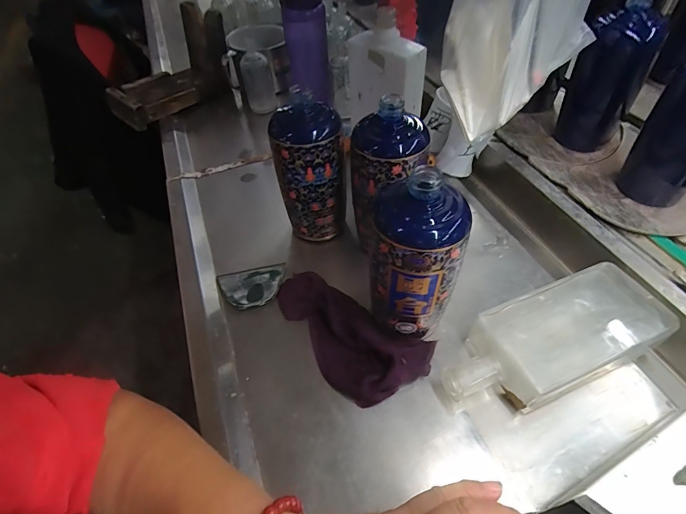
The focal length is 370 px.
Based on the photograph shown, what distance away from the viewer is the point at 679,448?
284 millimetres

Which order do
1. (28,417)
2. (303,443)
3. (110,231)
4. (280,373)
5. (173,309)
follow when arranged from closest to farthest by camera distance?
(28,417), (303,443), (280,373), (173,309), (110,231)

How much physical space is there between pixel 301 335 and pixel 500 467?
22.4 cm

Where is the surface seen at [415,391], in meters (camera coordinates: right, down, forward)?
(0.071, 0.132, 0.367)

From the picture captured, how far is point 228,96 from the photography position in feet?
2.474

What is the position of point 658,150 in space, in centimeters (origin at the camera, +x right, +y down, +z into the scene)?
(37.4, -12.6, 44.5)

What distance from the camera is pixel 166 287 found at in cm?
124.5

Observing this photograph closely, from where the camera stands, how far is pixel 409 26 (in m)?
0.543

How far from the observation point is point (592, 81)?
0.491 metres

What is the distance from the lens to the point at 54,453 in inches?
9.19

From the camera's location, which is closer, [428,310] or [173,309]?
[428,310]

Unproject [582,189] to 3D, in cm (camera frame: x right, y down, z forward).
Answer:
(31.4, -8.9, 49.2)

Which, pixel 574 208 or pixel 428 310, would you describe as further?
pixel 574 208

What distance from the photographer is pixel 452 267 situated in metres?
0.308

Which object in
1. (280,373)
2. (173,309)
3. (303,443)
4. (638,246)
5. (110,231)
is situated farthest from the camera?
(110,231)

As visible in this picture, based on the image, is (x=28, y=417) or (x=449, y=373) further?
(x=449, y=373)

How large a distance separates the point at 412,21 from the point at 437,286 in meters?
0.426

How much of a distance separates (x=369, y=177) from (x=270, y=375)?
0.750 feet

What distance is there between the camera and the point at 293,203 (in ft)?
1.478

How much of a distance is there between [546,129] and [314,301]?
429 millimetres

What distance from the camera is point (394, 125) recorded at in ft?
1.206

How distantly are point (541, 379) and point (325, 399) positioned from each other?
197 mm

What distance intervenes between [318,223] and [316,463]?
0.265 meters
